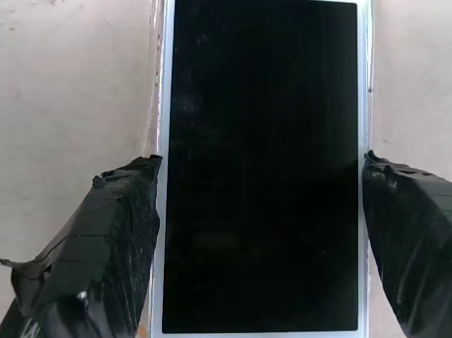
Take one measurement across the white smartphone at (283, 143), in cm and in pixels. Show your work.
Actual size ≈ 5.4 cm
Edge pixels: (156, 142), (368, 145)
Size in the image = sqrt((368 - 156)^2 + (145 - 142)^2) = 212 px
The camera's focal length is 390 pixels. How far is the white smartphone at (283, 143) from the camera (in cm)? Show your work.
Depth = focal length * actual size / size in the image = 390 * 5.4 / 212 = 9.9 cm
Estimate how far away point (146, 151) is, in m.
0.109
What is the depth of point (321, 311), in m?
0.095
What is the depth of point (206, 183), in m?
0.096
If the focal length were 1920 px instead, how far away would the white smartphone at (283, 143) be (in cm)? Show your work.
Depth = focal length * actual size / size in the image = 1920 * 5.4 / 212 = 48.9 cm
